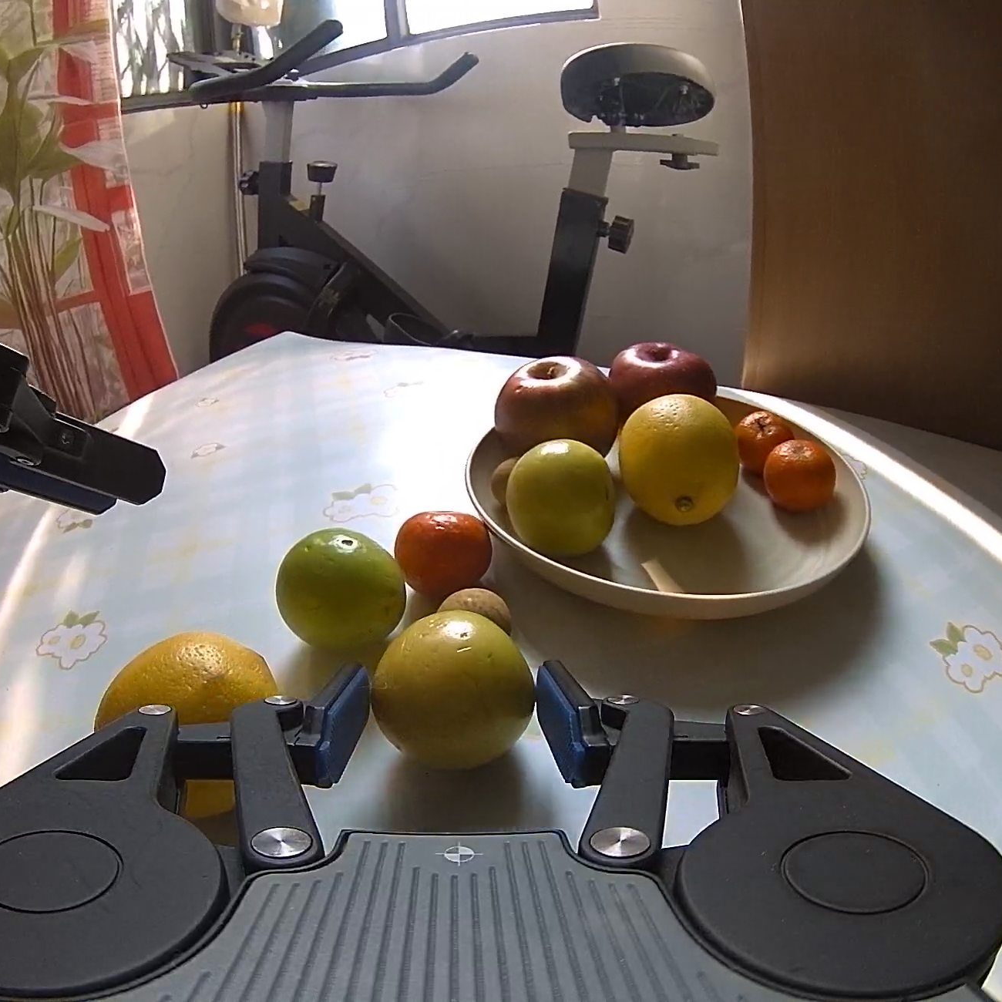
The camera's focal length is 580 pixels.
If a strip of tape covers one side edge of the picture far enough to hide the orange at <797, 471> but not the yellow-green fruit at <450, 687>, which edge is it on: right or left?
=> Right
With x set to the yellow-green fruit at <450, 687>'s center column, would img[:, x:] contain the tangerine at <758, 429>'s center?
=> Yes
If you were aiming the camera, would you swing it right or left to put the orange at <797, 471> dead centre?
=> Right
